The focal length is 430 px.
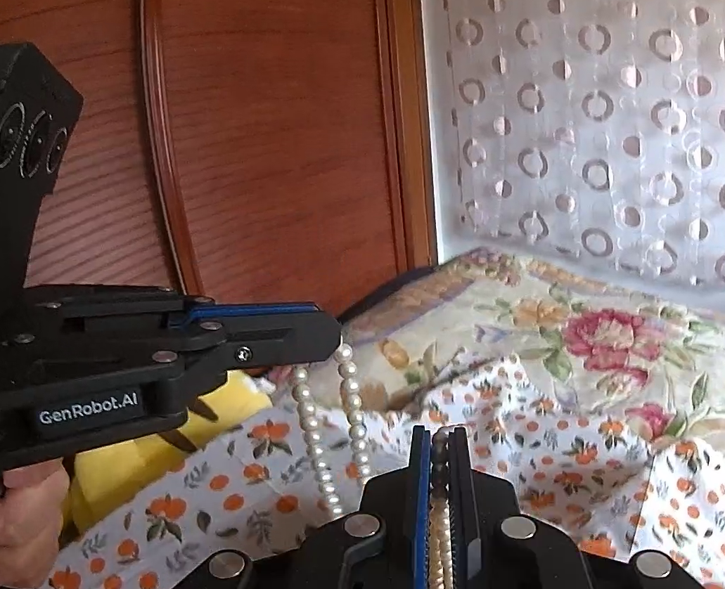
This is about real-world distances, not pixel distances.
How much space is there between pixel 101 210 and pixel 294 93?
1.743 feet

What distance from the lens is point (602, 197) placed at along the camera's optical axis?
172.6 cm

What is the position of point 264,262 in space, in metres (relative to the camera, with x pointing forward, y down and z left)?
(1.033, -0.079, 0.238)

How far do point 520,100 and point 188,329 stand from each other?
2.102 m

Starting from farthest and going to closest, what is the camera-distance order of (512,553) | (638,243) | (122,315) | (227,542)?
(638,243)
(227,542)
(122,315)
(512,553)

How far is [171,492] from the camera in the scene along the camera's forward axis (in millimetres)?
367

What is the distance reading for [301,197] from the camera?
1.079m

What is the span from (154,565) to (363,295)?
3.511ft

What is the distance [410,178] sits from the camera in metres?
1.355

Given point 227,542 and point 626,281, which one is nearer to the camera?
point 227,542

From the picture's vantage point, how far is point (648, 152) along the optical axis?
1.491 metres

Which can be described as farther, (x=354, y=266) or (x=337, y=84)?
(x=354, y=266)

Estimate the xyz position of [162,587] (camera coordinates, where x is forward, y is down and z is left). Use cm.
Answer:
(26.6, 22.7, 17.6)

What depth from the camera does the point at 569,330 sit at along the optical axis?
100.7 centimetres

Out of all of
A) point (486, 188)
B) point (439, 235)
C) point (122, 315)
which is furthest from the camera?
point (439, 235)

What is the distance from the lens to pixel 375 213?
4.223 feet

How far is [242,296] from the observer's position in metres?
1.001

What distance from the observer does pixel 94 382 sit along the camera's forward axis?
8.0 centimetres

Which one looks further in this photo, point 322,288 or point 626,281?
point 626,281

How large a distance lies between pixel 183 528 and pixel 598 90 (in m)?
2.025

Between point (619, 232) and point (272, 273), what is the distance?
1551 millimetres

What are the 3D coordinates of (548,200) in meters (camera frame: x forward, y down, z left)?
(1.924, -0.471, -0.878)

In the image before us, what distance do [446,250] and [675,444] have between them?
2027mm
